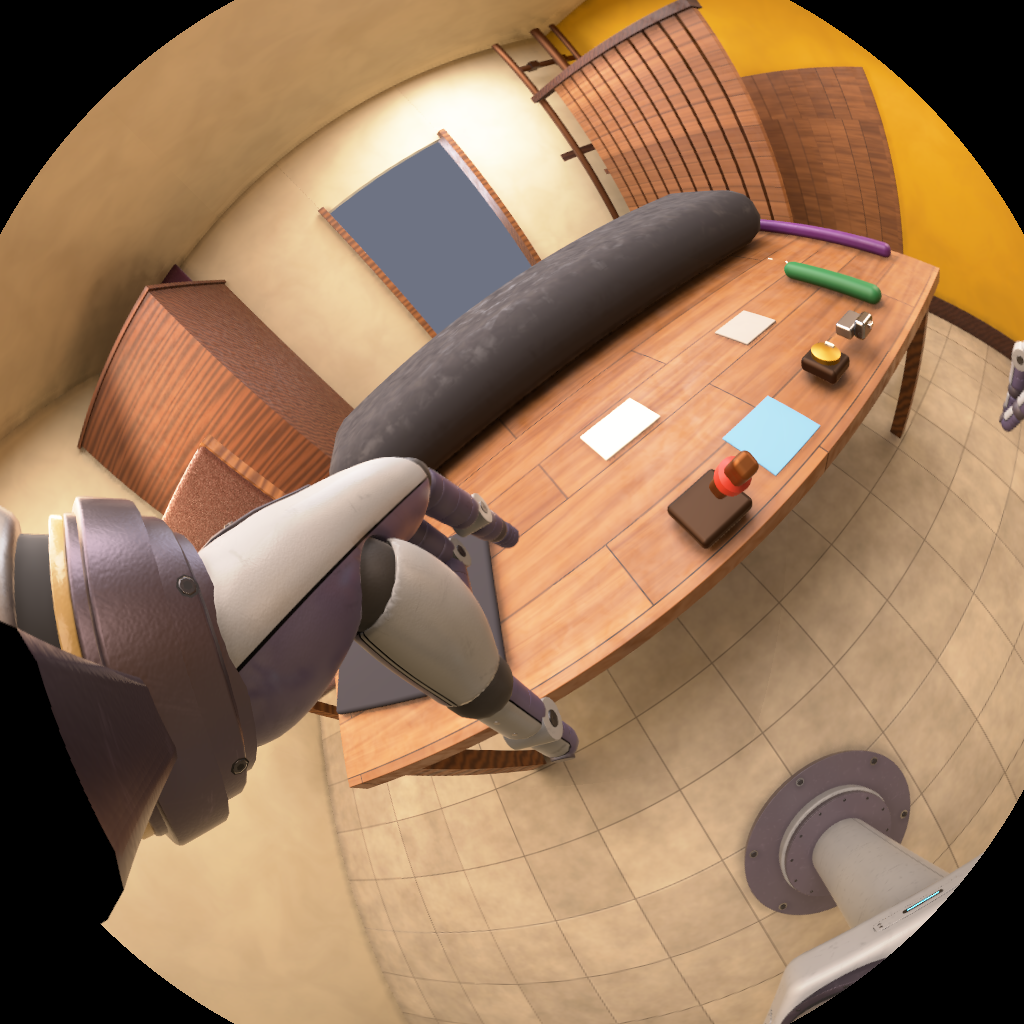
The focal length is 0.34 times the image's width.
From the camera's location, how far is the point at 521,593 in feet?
1.867

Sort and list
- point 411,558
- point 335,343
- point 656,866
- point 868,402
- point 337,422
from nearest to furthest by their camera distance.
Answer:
point 411,558 → point 868,402 → point 656,866 → point 337,422 → point 335,343

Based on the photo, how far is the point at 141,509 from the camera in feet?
4.346

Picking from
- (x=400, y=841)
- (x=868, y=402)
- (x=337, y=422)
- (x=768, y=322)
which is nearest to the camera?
(x=868, y=402)

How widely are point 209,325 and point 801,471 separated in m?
2.478

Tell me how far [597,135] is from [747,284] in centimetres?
217.9

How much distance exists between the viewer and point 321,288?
2.036m

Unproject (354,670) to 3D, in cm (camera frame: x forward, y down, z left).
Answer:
(65.6, 34.4, 34.2)

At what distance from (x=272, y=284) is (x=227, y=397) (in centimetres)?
131.0

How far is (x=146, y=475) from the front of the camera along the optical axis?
1.277 meters

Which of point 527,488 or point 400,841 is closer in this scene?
point 527,488

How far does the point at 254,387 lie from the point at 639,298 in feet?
5.935

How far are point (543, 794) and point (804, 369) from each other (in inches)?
55.25

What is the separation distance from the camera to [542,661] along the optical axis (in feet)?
1.573

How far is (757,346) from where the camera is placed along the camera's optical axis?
0.559 meters

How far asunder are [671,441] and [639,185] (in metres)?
2.559

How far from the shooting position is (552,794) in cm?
92.9

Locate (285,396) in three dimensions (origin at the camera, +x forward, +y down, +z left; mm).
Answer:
(1686, -677, 1328)

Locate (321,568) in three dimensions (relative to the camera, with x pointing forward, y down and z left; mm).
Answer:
(61, 11, 37)

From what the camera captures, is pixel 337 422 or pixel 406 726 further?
pixel 337 422

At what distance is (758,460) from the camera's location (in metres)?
0.447

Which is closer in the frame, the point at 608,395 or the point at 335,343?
the point at 608,395

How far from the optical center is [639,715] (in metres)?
0.959
